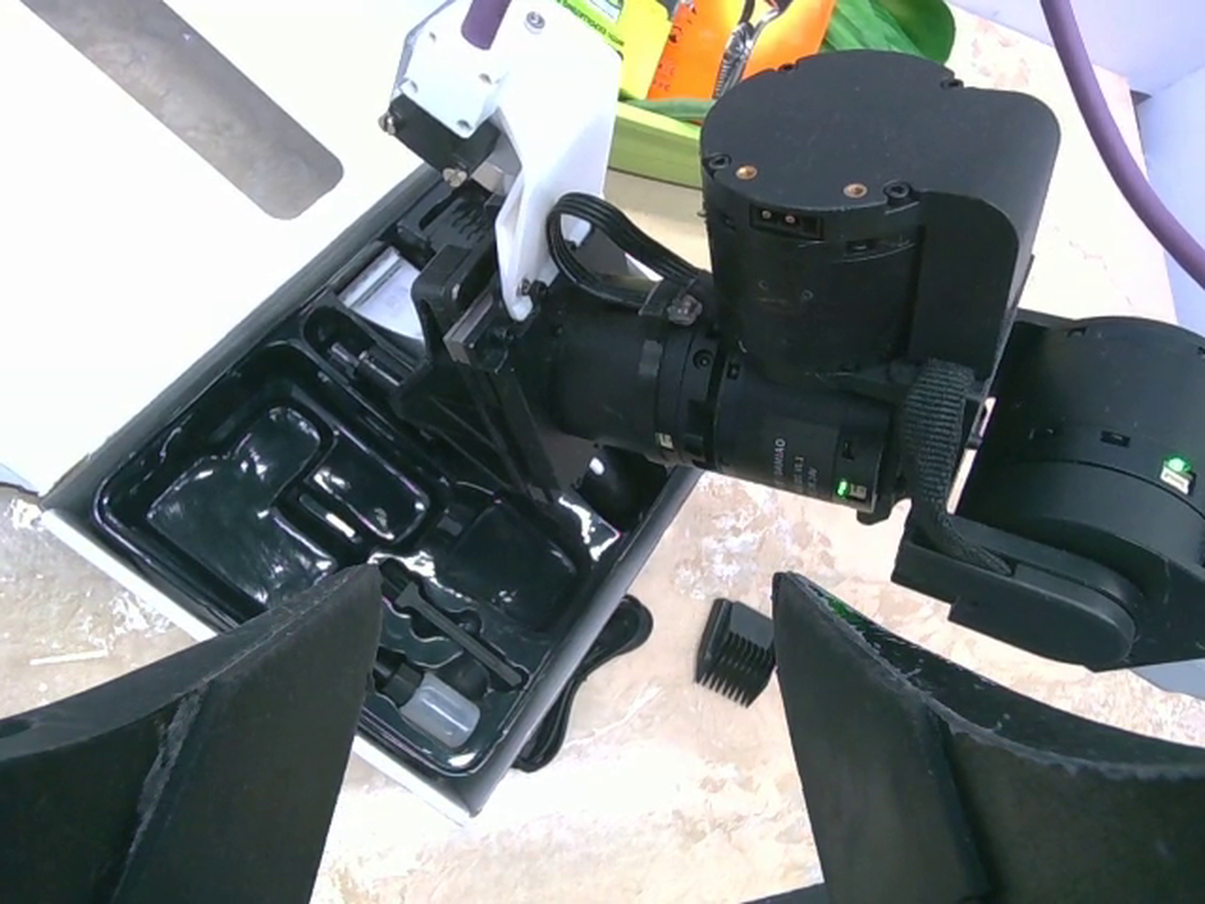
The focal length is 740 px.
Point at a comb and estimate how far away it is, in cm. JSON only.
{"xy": [735, 667], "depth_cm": 43.5}
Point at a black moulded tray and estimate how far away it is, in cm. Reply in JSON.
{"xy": [270, 475], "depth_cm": 34.6}
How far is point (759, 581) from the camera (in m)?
0.46
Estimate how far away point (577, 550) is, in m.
0.36
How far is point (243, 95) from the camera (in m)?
0.38
